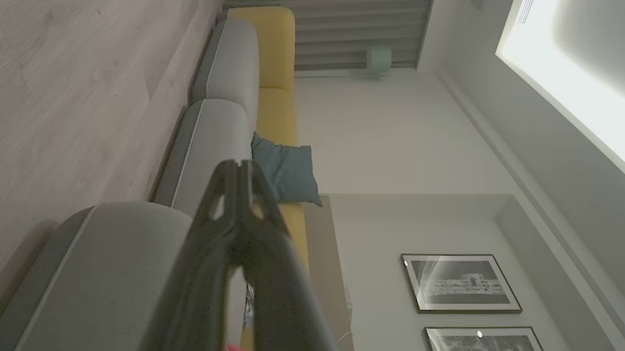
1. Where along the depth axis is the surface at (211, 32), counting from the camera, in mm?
2689 mm
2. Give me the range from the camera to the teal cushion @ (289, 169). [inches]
86.4 in
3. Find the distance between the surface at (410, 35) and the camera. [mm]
3885 mm
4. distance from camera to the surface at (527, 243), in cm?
274.8 cm
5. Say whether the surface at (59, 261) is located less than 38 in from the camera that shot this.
yes
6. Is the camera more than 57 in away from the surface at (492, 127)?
yes
